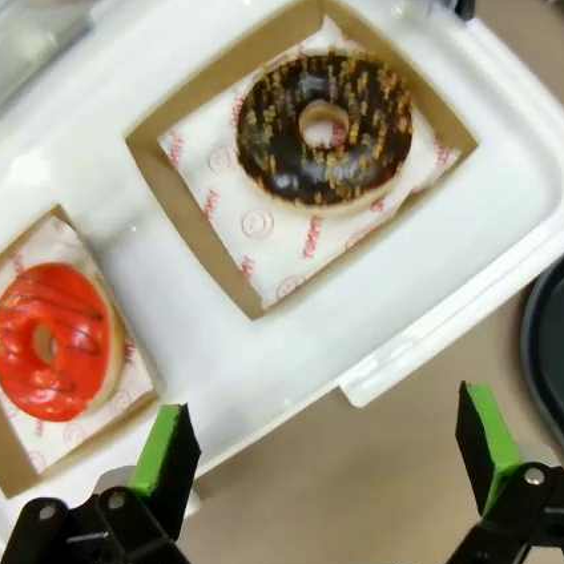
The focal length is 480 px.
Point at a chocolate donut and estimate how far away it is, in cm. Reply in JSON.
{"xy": [347, 87], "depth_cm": 23.6}
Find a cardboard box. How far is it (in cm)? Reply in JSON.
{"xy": [298, 20], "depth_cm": 25.5}
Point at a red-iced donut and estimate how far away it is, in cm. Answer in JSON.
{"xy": [59, 333], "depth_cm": 23.9}
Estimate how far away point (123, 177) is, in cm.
29.0
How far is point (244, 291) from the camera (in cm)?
24.8
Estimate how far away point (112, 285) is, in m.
0.28
